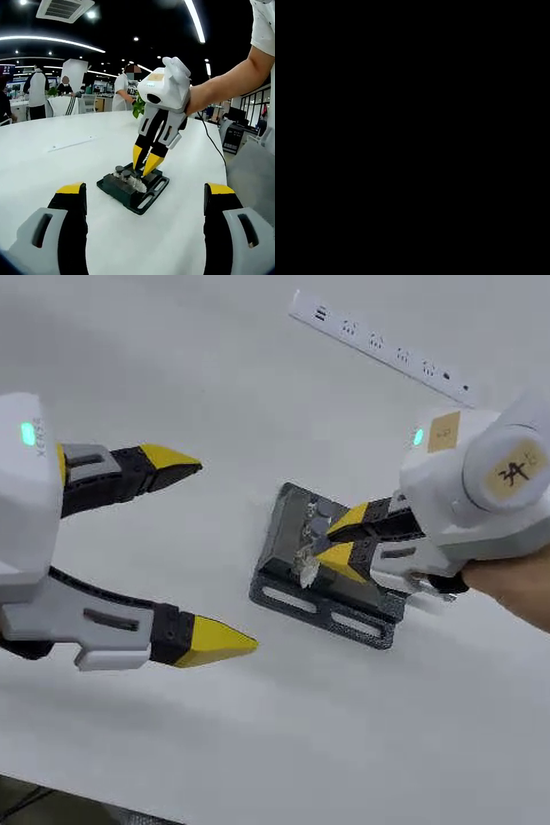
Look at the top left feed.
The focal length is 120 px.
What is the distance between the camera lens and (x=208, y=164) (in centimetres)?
43.8

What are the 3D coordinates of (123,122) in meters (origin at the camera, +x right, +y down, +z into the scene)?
(-0.118, -0.122, 0.965)

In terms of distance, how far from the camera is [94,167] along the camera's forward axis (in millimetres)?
353

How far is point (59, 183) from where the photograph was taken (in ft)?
0.833

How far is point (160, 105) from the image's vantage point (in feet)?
0.676

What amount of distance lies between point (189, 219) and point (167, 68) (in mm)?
291

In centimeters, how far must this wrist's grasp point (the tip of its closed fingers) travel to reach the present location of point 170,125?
12.5

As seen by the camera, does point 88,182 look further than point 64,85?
No

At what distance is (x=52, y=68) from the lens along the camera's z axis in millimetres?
4388

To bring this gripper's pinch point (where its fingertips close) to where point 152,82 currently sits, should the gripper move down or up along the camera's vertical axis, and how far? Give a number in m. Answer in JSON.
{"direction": "up", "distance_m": 0.134}

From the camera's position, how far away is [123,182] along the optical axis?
0.805 feet

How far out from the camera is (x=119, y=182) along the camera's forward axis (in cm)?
24.5

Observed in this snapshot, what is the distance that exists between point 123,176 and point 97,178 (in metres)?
0.103

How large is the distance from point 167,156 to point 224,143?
116.76 inches

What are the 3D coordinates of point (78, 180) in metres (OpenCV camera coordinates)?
(-0.159, 0.116, 0.282)

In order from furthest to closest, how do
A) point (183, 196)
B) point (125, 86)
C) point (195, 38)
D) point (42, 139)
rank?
point (195, 38), point (125, 86), point (42, 139), point (183, 196)

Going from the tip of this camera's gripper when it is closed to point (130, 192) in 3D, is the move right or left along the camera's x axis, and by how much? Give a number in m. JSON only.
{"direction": "left", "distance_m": 0.024}

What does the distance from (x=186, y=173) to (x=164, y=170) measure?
7.9 cm

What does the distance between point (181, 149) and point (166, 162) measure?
0.580 feet

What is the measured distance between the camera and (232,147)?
240.1 centimetres

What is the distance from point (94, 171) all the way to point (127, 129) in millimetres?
474

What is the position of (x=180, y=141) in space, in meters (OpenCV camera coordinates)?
(0.247, 0.026, 0.674)

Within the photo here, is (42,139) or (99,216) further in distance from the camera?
(42,139)

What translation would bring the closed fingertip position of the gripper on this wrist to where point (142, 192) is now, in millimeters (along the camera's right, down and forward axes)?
(1, 63, 125)

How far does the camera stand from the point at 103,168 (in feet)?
1.176

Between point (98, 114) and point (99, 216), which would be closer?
point (99, 216)

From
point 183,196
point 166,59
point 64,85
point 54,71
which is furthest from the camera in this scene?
point 54,71
